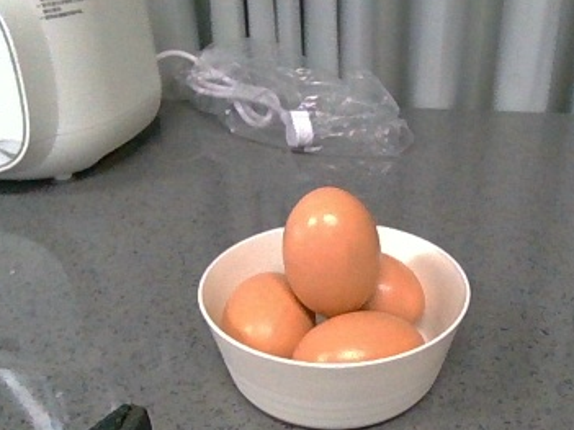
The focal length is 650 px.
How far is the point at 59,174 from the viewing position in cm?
51.6

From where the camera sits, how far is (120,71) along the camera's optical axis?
0.526m

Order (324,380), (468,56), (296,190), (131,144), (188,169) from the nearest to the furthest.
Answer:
(324,380) < (296,190) < (188,169) < (131,144) < (468,56)

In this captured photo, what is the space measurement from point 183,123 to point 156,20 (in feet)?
0.396

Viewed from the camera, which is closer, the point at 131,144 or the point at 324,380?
the point at 324,380

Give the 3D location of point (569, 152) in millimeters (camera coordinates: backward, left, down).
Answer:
(-567, -252, -56)

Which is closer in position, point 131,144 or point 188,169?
point 188,169

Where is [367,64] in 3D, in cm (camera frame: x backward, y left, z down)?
(-68.9, -8.4, -15.5)

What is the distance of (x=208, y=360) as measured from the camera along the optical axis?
31.6 centimetres

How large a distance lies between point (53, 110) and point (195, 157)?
0.428 feet

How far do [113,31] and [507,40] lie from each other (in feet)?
1.279

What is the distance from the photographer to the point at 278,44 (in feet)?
2.247

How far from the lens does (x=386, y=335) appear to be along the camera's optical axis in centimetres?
25.8

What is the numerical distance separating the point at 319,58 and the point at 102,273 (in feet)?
1.257

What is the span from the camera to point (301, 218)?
10.88 inches

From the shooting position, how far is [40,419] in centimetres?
28.5

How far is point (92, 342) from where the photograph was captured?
336 millimetres
